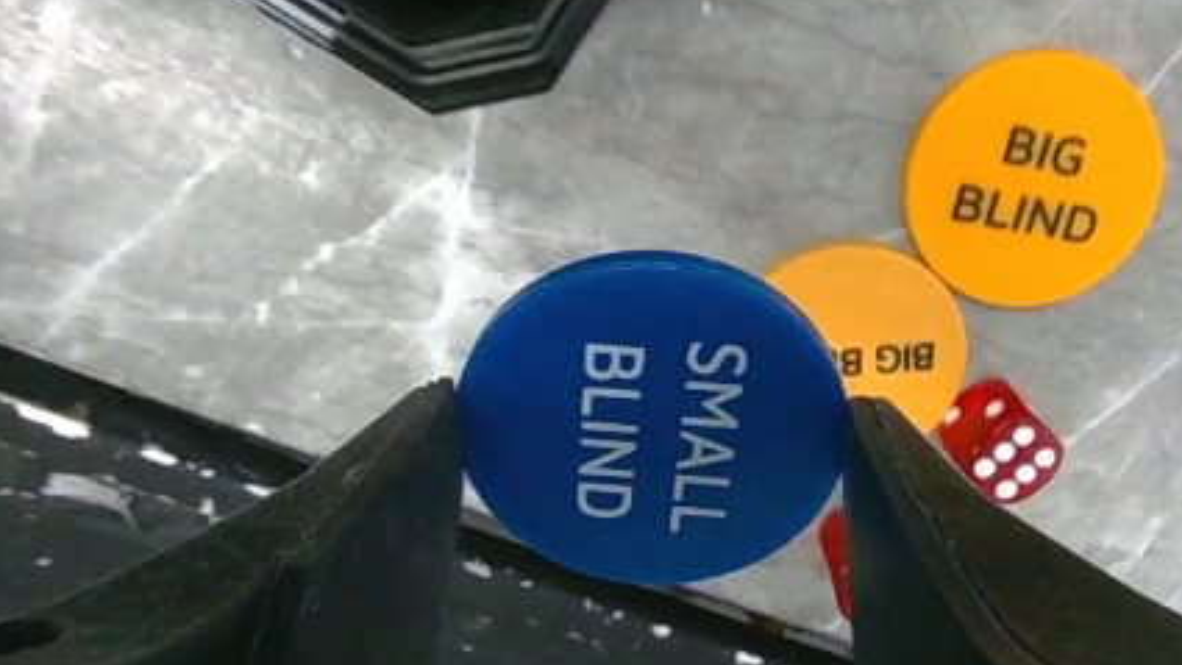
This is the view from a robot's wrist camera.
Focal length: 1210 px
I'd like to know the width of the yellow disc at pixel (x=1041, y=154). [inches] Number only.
1.9
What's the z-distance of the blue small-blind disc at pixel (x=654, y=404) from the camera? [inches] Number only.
5.6
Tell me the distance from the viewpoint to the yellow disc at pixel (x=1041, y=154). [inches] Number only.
8.7
